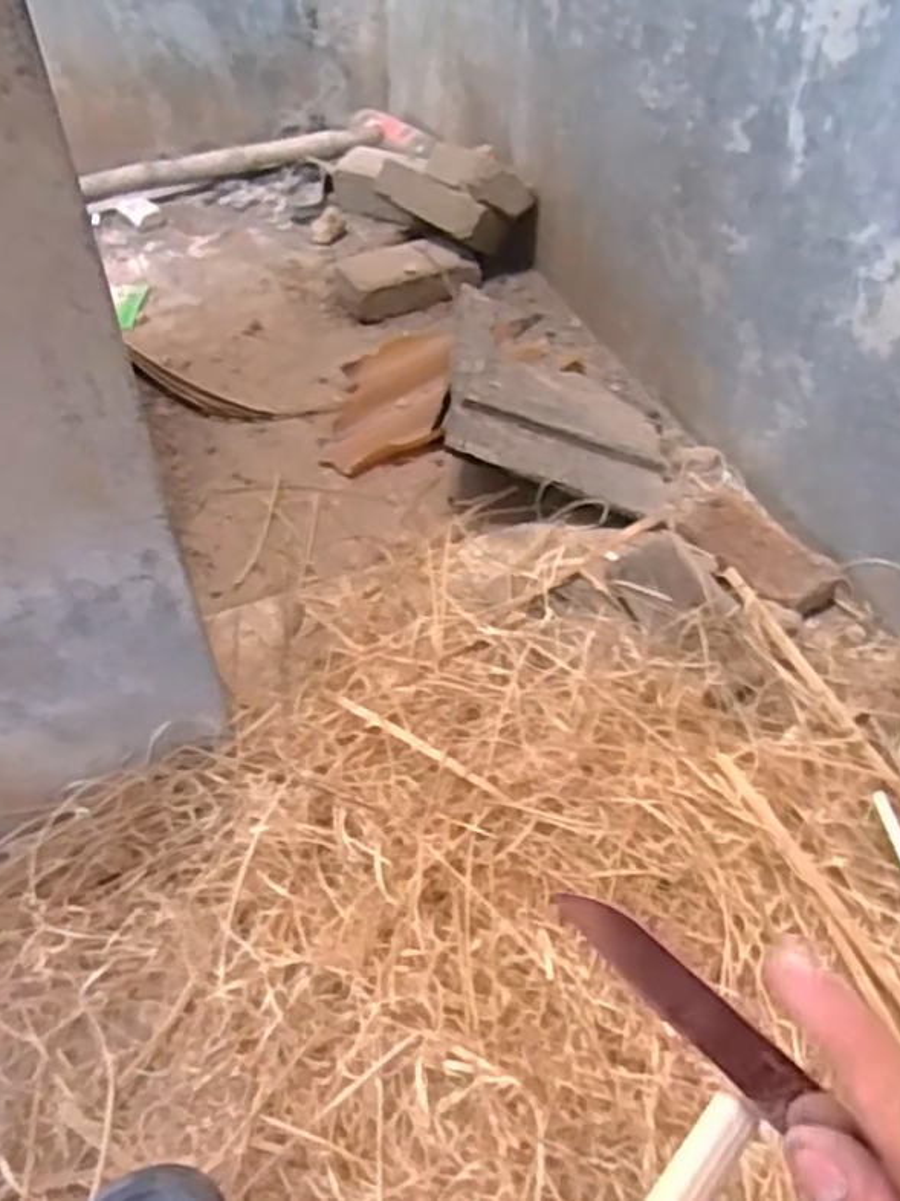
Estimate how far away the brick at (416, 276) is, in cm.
153.3
